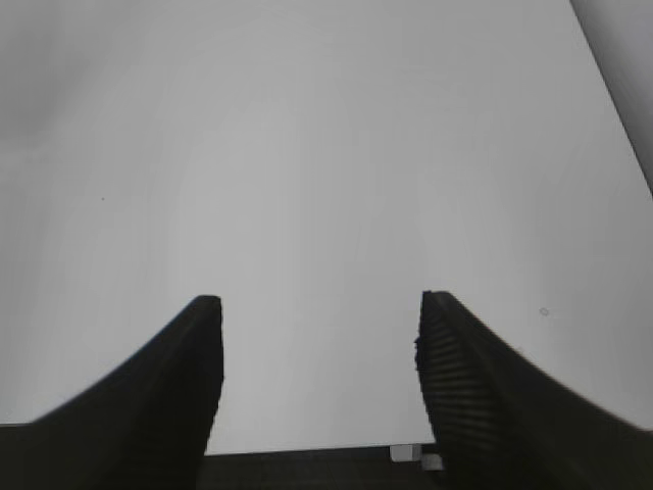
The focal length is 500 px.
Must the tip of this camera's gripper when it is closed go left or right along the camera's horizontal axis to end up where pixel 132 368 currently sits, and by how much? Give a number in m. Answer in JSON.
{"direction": "left", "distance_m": 0.032}

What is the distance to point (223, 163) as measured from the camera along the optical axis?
1.388ft

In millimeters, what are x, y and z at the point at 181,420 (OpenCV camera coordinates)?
(-26, 34, 88)

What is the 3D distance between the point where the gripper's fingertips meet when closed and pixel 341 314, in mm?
262

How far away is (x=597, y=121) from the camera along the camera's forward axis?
18.97 inches

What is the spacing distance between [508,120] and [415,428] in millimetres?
289

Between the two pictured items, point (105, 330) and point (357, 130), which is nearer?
point (105, 330)

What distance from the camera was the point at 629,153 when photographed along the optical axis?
0.470 metres

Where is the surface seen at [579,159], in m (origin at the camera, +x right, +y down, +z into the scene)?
(0.228, -0.061, 0.461)

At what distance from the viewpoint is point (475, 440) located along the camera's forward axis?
0.277 feet

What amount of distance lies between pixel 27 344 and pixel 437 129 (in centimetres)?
36.9

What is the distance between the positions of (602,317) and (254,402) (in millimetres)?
277

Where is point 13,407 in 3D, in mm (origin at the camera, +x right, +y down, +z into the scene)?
(-207, 120, 332)

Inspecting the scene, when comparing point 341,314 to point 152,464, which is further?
point 341,314

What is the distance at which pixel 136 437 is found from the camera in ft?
0.223

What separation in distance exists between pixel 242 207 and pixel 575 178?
0.297 m

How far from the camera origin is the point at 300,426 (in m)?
0.345

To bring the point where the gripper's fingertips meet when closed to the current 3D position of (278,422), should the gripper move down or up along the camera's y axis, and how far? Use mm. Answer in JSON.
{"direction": "down", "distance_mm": 109}

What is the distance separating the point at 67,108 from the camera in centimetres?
42.9

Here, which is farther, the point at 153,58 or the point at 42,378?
the point at 153,58

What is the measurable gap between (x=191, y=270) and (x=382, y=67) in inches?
10.36

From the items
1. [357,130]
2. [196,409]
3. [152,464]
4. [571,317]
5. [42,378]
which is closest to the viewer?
[152,464]

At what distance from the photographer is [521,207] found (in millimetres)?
434

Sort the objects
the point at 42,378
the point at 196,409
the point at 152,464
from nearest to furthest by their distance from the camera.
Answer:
the point at 152,464, the point at 196,409, the point at 42,378

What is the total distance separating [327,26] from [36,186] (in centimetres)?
30.1

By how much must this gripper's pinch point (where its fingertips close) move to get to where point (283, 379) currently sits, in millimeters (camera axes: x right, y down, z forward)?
(-31, 83, 235)

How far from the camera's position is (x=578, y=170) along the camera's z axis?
456 millimetres
